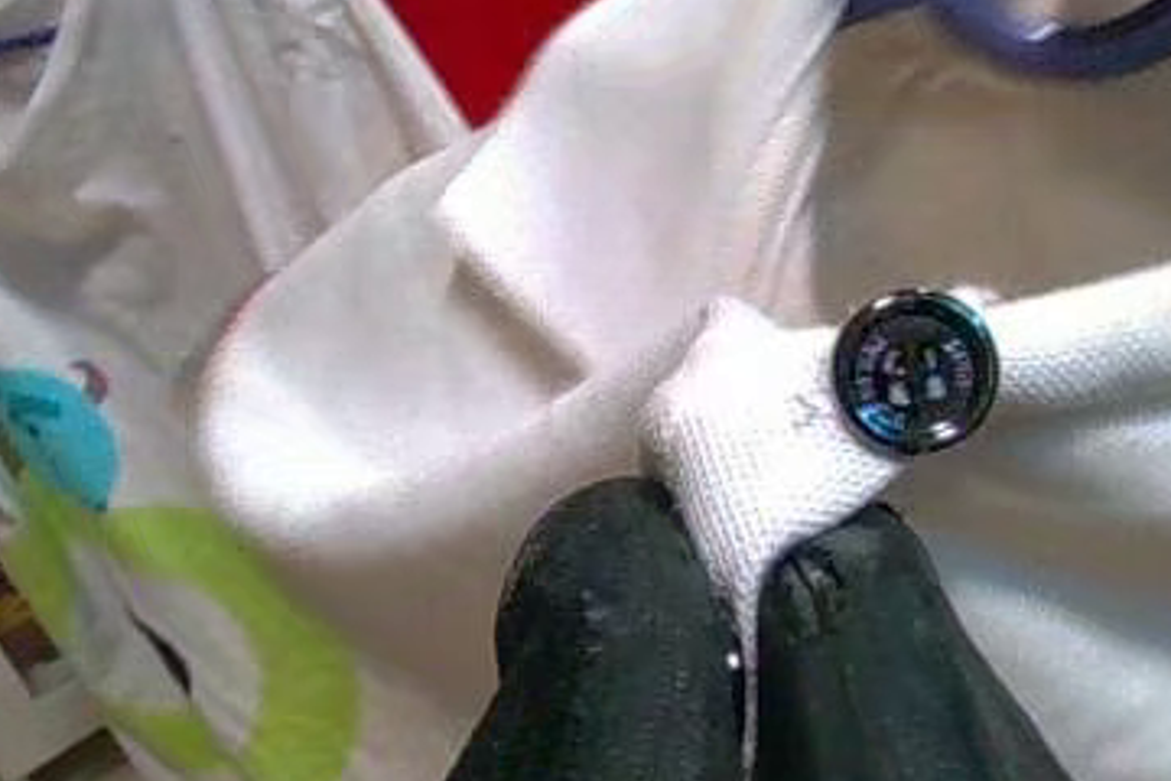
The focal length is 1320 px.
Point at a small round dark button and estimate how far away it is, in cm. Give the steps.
Position in the image: (915, 369)
Edge pixels: (890, 297), (942, 451)
Apparent size = sqrt((942 - 890)^2 + (451 - 297)^2) = 163 px
Actual size: about 1.0 cm
Depth = focal length * actual size / apparent size = 1320 * 1.0 / 163 = 8.1 cm
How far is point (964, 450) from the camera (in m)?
0.09
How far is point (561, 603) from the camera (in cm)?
7.5
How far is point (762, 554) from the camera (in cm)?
7.9
